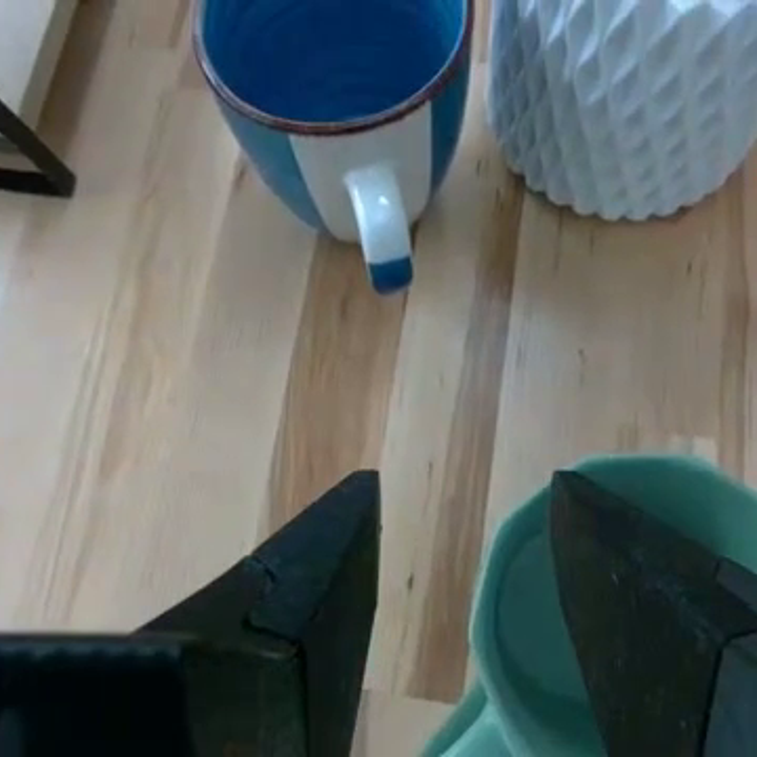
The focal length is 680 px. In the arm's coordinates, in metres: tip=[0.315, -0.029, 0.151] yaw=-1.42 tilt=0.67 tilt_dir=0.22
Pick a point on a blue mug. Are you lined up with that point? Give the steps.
Blue mug: pixel (335, 74)
Spot straight below the gripper: (462, 563)
Error right in the image ≈ -0.046 m
Error up in the image ≈ 0.184 m
Image right, in the arm's axes = (cos(yaw), sin(yaw)) = (cos(-1.42), sin(-1.42)) = (0.150, -0.989)
Image up, in the arm's axes = (-sin(yaw), cos(yaw)) = (0.989, 0.150)
Move = error right × image right + error up × image up = -0.046 × (0.150, -0.989) + 0.184 × (0.989, 0.150) = (0.175, 0.073) m
Target = tip + move = (0.315, -0.029) + (0.175, 0.073) = (0.490, 0.044) m
Distance to move = √(0.175² + 0.073²) = 0.190 m
Lined up (within 0.02 m)? 0.190 ≥ 0.02, so no
